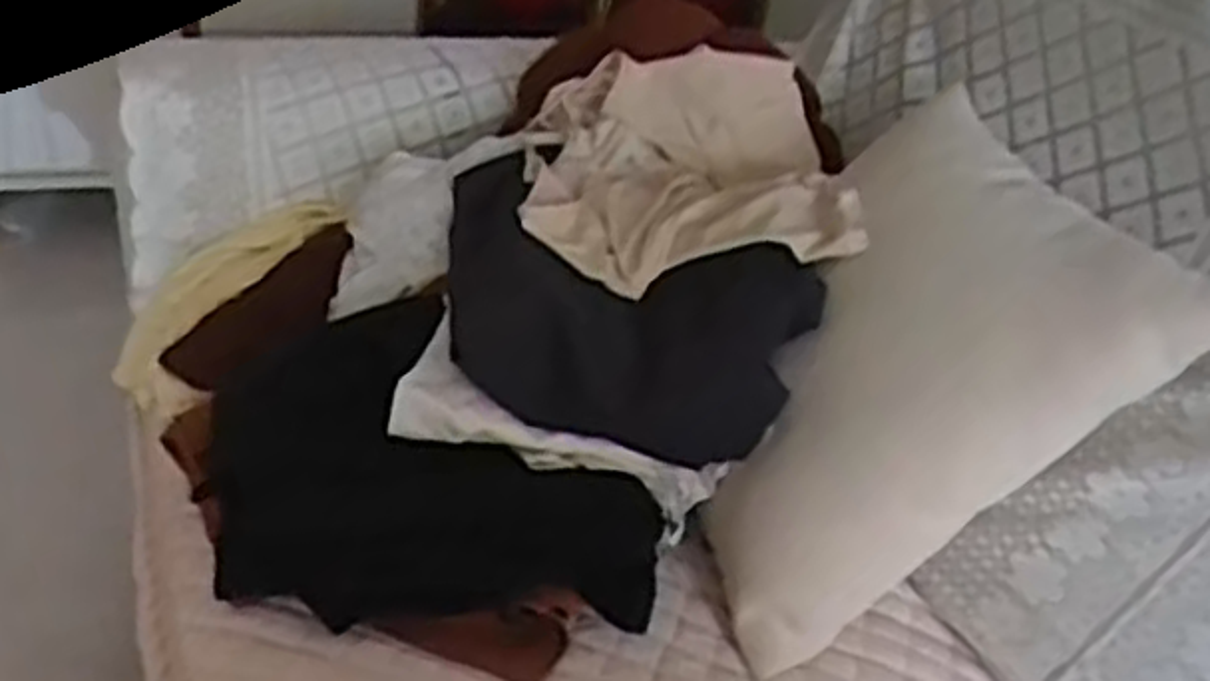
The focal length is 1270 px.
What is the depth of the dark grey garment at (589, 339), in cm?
98.3
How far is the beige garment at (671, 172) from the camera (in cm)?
108.2
